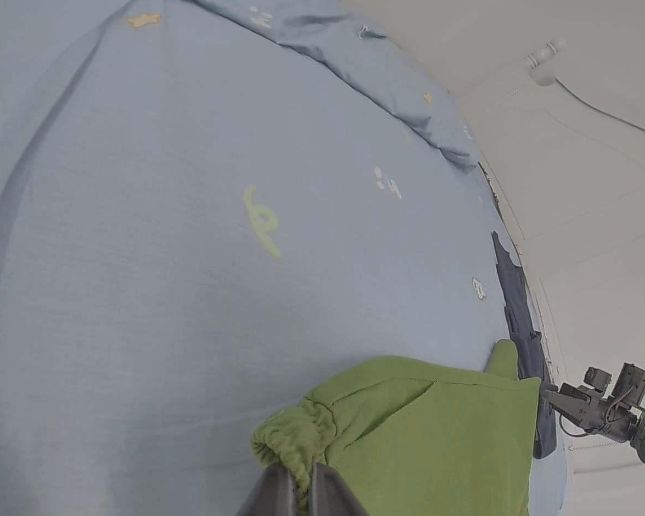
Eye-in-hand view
Q1. From where the camera is, is the spot at pixel (247, 261) the more distant one compared to the spot at pixel (490, 358)?
A1. No.

Q2. In terms of distance to the camera, which is greater: the spot at pixel (159, 427) or the spot at pixel (329, 313)?
A2. The spot at pixel (329, 313).

Q3. If I'm looking through this camera, how far away is the spot at pixel (331, 290)? No need to be exact. Say it as you would aloud.
A3. Eight inches.

